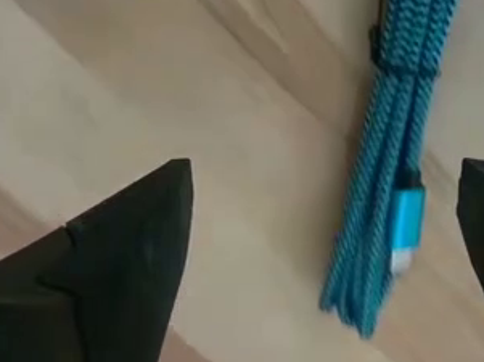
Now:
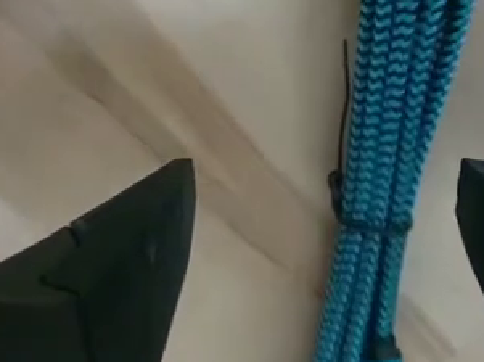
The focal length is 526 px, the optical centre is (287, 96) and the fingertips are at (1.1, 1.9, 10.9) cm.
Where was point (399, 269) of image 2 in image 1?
[427, 108]
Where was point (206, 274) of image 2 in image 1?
[253, 129]
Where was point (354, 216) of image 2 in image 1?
[391, 62]
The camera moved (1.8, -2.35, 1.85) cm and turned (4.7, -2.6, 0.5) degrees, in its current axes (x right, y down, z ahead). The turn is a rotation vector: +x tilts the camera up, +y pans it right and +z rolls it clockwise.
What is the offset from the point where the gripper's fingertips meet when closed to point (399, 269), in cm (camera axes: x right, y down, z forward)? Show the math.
Same point in image 1: (427, 108)
Lens distortion: small
Without the rotation = (427, 108) rotated by (-4.7, 2.6, -0.5) degrees = (454, 150)
Shift in y = 150 - 269 = -119 px
Pixels from centre = 150 - 96 = 54 px
Depth = (focal length · move down - pixels from centre · move ahead) / shift = (526 · (-2.35) - 54 · 1.85) / (-119) = (-1236.1 - 99.9) / (-119) = -1336 / (-119) = 11.2 cm
Right of the camera = (x - centre x) · depth / focal length = (399 - 287) · 11.2 / 526 = 2.4 cm
Down from the camera = (y - centre y) · depth / focal length = (269 - 96) · 11.2 / 526 = 3.7 cm
From the fingertips = (right, down, depth) - fingertips = (2.4, 3.7, 11.2) - (1.1, 1.9, 10.9) = (1.3, 1.8, 0.3) cm
Is that point where the fingertips would close? no
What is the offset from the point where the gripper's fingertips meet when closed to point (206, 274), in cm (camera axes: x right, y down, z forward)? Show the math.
Same point in image 1: (253, 129)
Lens distortion: small
Without the rotation = (253, 129) rotated by (-4.7, 2.6, -0.5) degrees = (277, 173)
Shift in y = 173 - 274 = -101 px
Pixels from centre = 173 - 96 = 77 px
Depth = (focal length · move down - pixels from centre · move ahead) / shift = (526 · (-2.35) - 77 · 1.85) / (-101) = (-1236.1 - 142.45) / (-101) = -1378.55 / (-101) = 13.6 cm
Right of the camera = (x - centre x) · depth / focal length = (206 - 287) · 13.6 / 526 = -2.1 cm
Down from the camera = (y - centre y) · depth / focal length = (274 - 96) · 13.6 / 526 = 4.6 cm
From the fingertips = (right, down, depth) - fingertips = (-2.1, 4.6, 13.6) - (1.1, 1.9, 10.9) = (-3.2, 2.7, 2.7) cm
Is that point where the fingertips would close? no
